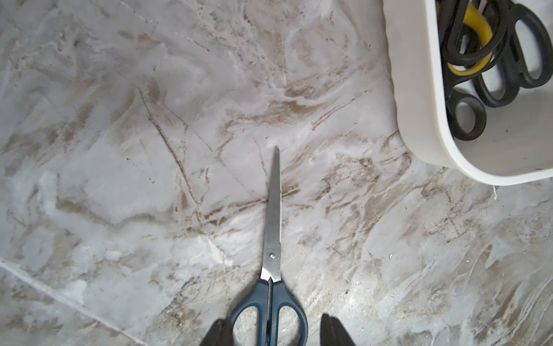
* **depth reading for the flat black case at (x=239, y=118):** Not in this picture.
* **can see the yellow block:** No.
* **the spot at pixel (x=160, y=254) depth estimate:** 202 mm.
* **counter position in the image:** (x=69, y=141)
